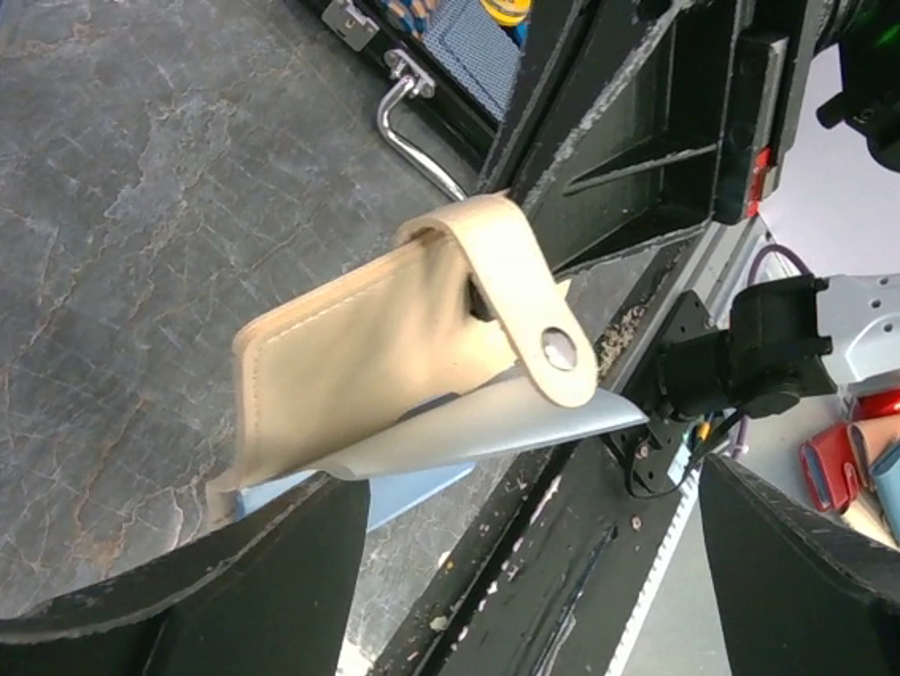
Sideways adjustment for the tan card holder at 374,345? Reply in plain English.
Around 3.3 centimetres left.
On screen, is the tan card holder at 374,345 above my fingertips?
Yes.
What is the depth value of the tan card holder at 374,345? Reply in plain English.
The depth is 14.3 centimetres.
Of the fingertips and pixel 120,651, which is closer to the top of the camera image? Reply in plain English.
The fingertips are closer to the top edge than pixel 120,651.
